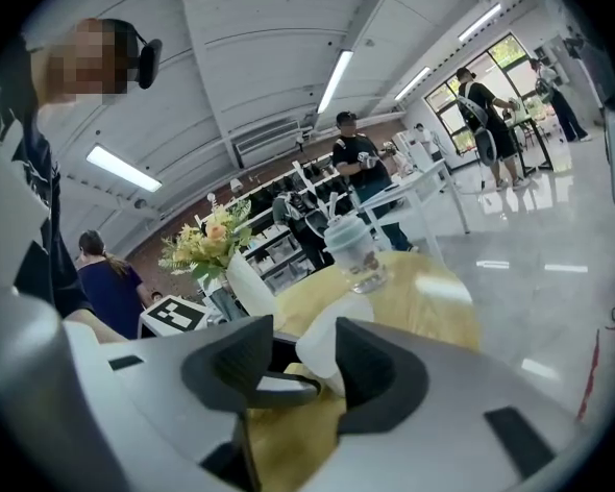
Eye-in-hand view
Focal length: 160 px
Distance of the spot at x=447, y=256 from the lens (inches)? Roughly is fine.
47 inches
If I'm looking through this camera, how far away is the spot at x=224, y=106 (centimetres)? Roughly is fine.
157 centimetres
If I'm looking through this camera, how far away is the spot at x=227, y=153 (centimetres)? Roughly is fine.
258 centimetres
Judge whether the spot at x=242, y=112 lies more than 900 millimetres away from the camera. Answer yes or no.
Yes
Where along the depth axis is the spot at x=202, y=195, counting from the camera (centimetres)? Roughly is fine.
275 centimetres
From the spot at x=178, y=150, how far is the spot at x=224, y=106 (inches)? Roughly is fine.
39 inches
